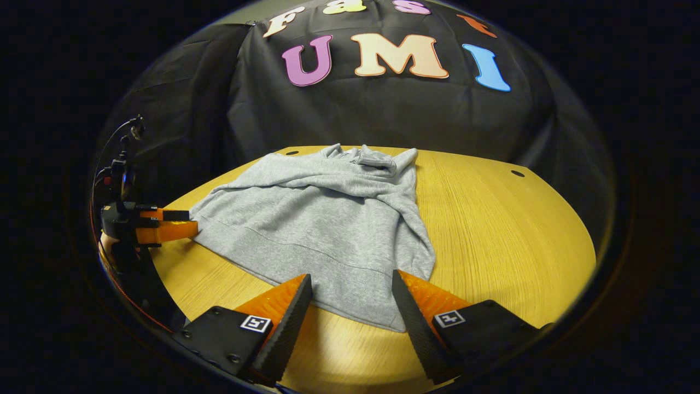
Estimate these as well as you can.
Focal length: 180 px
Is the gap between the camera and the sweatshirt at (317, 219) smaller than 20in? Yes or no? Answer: yes
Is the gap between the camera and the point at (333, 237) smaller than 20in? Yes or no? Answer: yes
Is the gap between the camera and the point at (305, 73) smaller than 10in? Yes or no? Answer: no
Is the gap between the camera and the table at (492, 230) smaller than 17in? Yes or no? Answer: yes
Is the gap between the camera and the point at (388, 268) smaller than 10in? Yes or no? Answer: yes
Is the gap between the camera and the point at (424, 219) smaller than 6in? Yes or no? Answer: no
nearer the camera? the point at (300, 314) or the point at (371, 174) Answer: point at (300, 314)
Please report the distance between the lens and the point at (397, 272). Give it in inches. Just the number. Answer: 5.3
